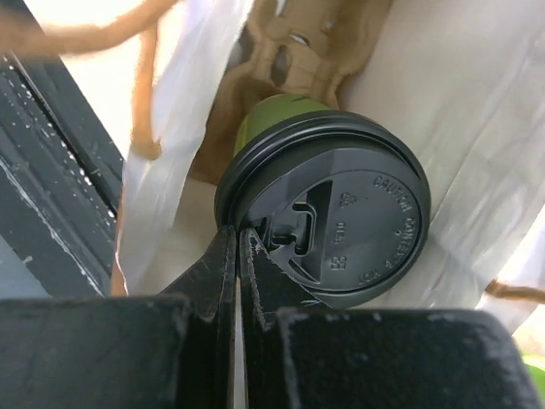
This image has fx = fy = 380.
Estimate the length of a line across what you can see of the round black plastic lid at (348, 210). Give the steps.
True size ≈ 8.1 cm
Opposite edges: (253, 140), (414, 259)
Size in pixels = sqrt((414 - 253)^2 + (259 - 140)^2) = 200 px
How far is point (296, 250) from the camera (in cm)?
14.6
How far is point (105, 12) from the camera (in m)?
0.33
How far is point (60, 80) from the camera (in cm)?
34.4
